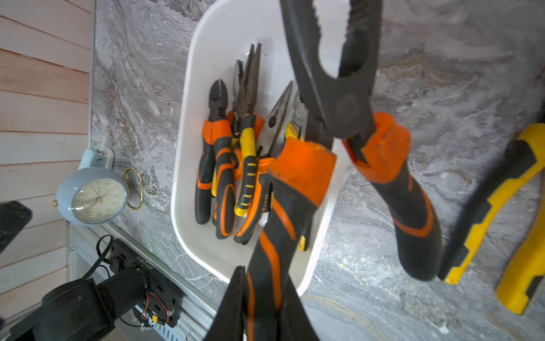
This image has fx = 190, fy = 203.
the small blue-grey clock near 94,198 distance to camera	29.5 cm
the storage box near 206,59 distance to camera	19.3 cm
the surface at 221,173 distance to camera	19.5 cm
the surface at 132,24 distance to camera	31.6 cm
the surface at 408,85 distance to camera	16.7 cm
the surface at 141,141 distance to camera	33.6 cm
